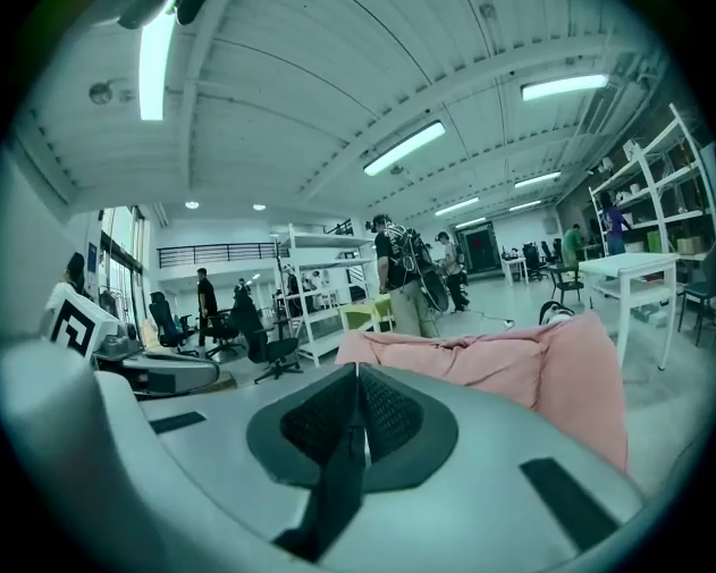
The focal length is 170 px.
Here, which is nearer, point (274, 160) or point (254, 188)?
point (274, 160)

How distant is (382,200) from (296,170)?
236.5 centimetres

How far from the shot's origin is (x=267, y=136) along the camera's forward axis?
1.540 m

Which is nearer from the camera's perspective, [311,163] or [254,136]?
[254,136]

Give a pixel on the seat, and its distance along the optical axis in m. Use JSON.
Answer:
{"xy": [507, 369], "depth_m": 0.254}

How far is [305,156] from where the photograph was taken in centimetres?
208.6

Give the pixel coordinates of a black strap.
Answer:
(333, 482)

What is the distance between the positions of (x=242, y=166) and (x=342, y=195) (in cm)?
213.2

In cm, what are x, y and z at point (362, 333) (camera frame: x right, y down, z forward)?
(1.4, 15.0, 54.0)

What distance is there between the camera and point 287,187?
2.784 metres

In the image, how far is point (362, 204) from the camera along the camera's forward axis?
4174 millimetres

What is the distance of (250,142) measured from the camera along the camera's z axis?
5.029 ft

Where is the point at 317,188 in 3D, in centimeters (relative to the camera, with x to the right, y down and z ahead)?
(-72.3, -172.1, 273.4)

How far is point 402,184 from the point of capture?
11.208 feet

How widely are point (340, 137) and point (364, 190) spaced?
1.636m

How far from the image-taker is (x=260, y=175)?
2.221 metres

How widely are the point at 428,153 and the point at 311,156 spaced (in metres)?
1.973

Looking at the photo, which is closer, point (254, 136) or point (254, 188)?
point (254, 136)

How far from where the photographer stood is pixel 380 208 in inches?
177.16
